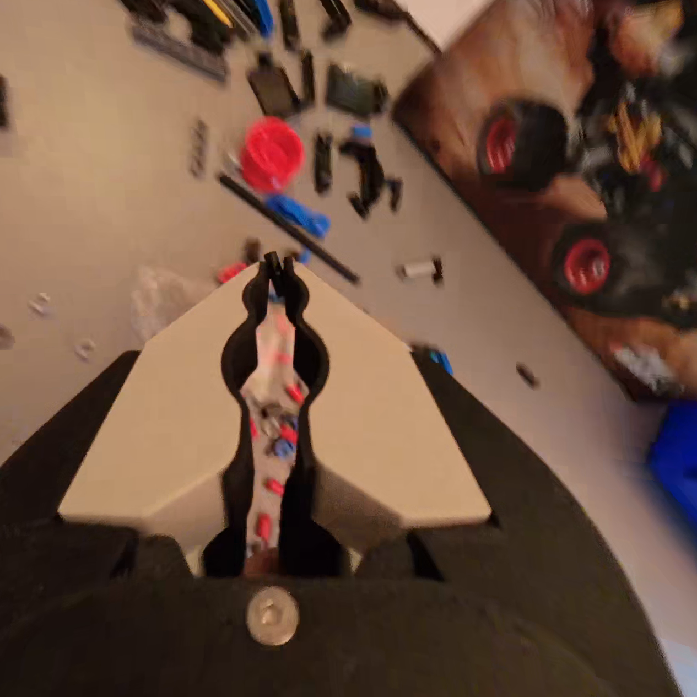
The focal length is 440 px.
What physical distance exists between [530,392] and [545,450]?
0.115 ft

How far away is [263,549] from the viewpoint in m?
0.20

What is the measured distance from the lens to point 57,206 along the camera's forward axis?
177 mm

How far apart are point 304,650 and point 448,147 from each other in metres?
0.28

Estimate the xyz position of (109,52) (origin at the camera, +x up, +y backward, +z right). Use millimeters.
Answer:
(153, -197, -123)

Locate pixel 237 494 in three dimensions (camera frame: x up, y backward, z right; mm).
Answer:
(-23, -73, -19)

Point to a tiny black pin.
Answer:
[275,263]

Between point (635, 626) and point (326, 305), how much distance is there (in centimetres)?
7.5

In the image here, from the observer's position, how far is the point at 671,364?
1.005 ft

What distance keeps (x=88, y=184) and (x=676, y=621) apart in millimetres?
424

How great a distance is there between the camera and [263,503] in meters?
0.21

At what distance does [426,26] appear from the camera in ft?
1.01

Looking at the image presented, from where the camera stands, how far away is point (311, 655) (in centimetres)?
5.0

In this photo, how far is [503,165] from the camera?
0.870 feet

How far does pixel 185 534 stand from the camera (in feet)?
0.22
